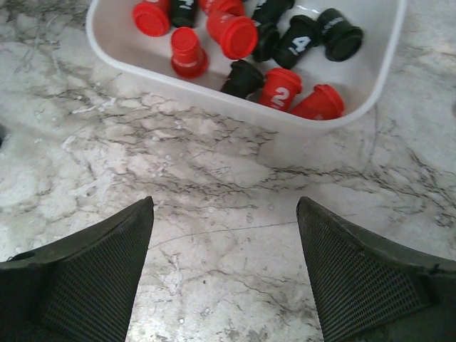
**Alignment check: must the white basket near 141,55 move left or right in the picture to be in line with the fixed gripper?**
right

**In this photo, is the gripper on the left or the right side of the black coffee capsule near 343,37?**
left

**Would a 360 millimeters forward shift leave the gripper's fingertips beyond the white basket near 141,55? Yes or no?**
yes

